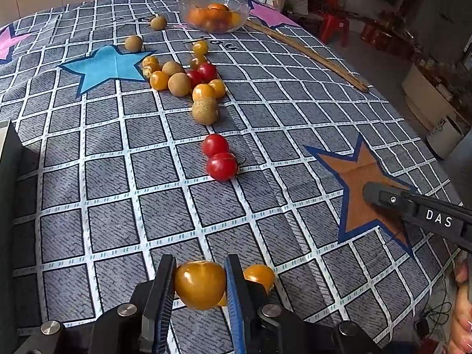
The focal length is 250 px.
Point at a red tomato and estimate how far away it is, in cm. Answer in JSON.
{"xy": [221, 167], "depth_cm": 18.8}
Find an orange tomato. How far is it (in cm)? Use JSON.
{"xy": [203, 91], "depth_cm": 23.3}
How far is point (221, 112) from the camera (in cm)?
24.5
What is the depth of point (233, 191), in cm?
19.6
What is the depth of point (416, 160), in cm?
25.7
